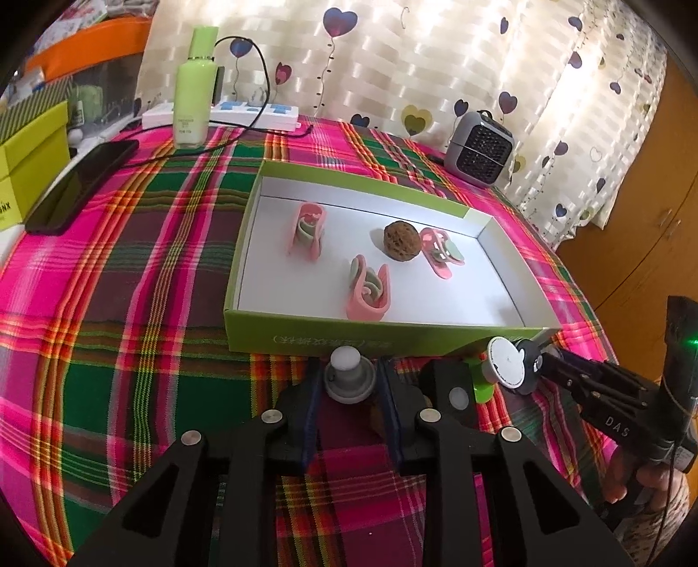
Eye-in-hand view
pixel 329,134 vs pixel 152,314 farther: pixel 329,134
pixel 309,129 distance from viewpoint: 0.35 metres
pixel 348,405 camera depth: 0.13 metres
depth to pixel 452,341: 0.14 metres
